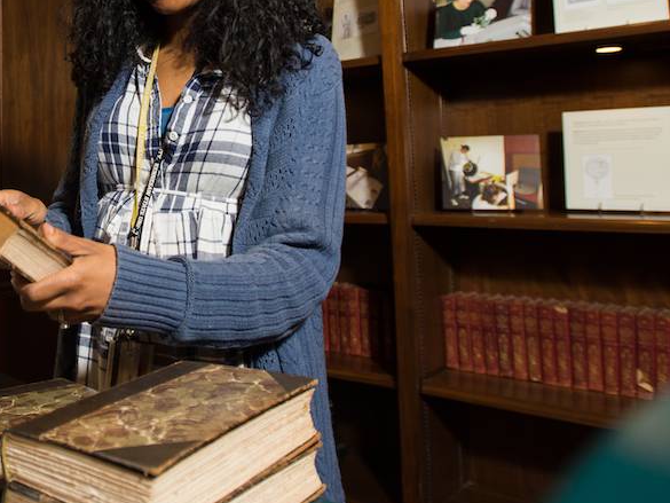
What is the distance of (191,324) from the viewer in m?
0.78

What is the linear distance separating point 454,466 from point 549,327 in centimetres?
58

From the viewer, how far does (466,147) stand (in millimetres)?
2260

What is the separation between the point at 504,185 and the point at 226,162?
141cm

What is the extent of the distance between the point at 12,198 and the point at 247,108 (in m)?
0.39

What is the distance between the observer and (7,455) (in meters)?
0.53

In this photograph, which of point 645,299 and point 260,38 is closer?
point 260,38

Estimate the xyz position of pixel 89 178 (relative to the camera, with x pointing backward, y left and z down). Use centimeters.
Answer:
(-111, 39, -12)

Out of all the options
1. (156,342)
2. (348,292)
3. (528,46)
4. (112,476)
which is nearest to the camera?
(112,476)

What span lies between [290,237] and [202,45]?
0.37m

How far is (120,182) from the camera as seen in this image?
3.59ft

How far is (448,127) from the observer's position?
8.06ft

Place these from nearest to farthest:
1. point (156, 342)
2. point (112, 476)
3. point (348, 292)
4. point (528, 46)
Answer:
point (112, 476), point (156, 342), point (528, 46), point (348, 292)

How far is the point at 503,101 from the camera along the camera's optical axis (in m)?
2.38

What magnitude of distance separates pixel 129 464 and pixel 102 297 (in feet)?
0.92

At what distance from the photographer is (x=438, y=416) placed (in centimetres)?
233

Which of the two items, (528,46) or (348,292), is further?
(348,292)

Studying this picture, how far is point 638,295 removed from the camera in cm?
226

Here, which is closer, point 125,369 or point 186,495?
point 186,495

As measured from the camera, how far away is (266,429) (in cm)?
57

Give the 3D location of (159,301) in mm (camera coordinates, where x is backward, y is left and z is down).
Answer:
(-743, 184, 53)

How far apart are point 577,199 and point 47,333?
6.16ft

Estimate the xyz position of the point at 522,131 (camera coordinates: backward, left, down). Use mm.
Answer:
(-2362, -584, -385)
